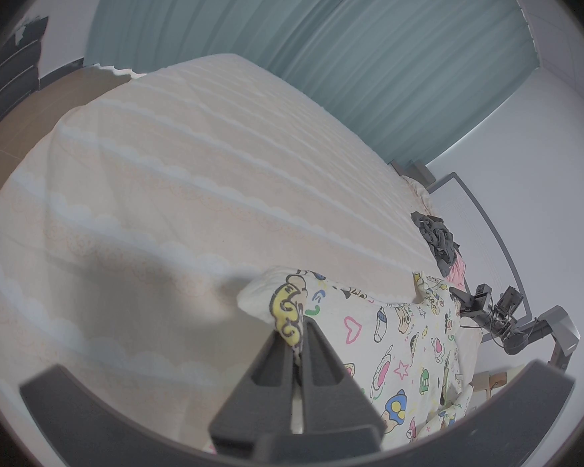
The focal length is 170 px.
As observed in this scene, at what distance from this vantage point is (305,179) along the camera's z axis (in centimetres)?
27.0

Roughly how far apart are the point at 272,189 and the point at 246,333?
0.531 feet

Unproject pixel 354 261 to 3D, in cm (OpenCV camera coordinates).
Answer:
(8.9, 4.1, 23.6)

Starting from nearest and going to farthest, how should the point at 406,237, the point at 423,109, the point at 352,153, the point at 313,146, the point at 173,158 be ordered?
the point at 173,158
the point at 313,146
the point at 406,237
the point at 352,153
the point at 423,109

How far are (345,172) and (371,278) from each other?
0.919 ft

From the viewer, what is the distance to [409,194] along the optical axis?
3.293 ft

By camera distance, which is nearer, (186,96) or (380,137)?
(186,96)

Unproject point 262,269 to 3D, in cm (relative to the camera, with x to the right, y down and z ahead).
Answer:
(-2.6, 3.2, 15.1)

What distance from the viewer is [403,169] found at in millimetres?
1624

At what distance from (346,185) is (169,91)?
38.8 cm

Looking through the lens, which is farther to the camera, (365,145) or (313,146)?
(365,145)

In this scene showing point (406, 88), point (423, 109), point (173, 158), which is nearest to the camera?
point (173, 158)

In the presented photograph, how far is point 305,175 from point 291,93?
0.60 meters

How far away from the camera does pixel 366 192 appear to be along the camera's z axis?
1.403 feet

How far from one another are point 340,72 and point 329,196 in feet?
4.00

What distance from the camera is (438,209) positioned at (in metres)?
1.35

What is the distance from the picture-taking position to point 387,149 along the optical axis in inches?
56.62

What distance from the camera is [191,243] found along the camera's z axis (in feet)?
0.41

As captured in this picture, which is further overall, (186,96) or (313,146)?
(313,146)

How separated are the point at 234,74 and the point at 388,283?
666 mm

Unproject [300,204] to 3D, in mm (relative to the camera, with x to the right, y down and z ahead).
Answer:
(11, -40, 230)

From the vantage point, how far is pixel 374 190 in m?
0.49

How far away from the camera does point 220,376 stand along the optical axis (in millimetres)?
89
